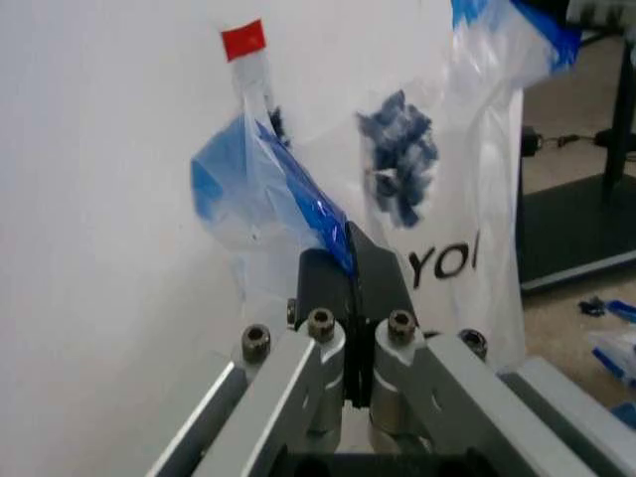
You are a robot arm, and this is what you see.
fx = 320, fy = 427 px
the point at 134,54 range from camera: 33.4 cm
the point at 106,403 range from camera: 40.4 cm
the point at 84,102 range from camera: 32.5 cm
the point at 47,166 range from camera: 32.4 cm
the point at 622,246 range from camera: 97.1 cm
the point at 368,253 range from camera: 12.4 cm
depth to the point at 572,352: 82.1 cm
